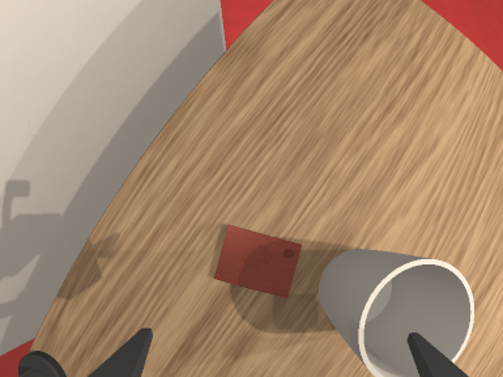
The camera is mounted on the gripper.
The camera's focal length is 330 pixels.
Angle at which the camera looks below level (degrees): 84
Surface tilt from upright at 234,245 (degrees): 90
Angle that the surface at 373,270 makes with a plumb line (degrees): 0
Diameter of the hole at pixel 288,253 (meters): 0.014
